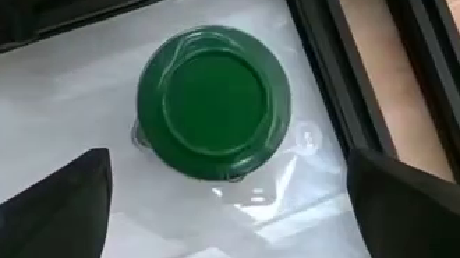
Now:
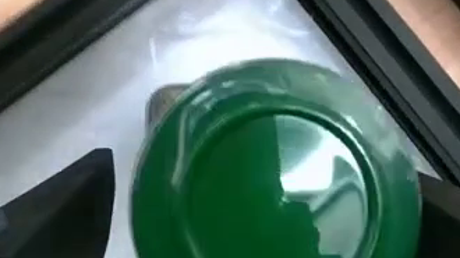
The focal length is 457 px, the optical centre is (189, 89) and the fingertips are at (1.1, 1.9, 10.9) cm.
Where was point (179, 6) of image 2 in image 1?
[210, 1]
